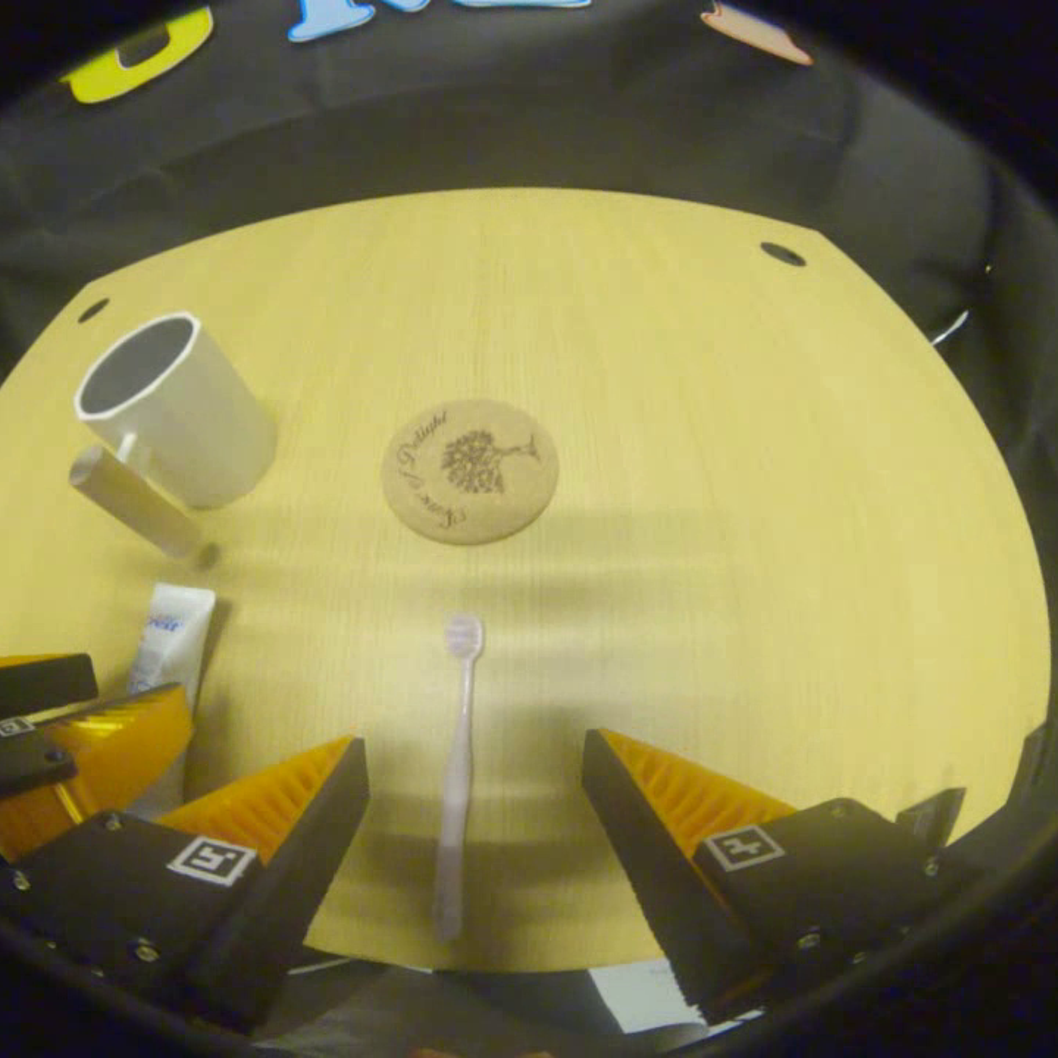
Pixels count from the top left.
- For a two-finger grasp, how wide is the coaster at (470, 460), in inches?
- Roughly 3.5 inches.
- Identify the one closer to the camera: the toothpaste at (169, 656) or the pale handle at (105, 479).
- The pale handle.
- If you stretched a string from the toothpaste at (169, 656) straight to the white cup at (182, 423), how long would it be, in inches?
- Roughly 4.6 inches.
